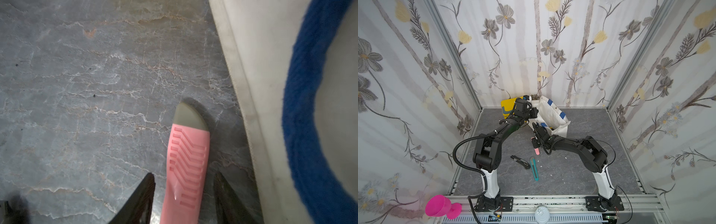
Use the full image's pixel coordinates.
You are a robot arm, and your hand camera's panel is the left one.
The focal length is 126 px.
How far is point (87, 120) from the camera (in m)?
0.140
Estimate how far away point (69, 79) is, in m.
0.157
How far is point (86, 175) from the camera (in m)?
0.127
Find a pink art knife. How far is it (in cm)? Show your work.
Position in the image: (187, 155)
Edges: (166, 162), (207, 166)
Apparent size = √((207 - 166)² + (166 - 162)²) = 41 px
Physical size ≈ 3.3 cm
Depth = focal length × physical size / apparent size = 126 × 3.3 / 41 = 10.1 cm
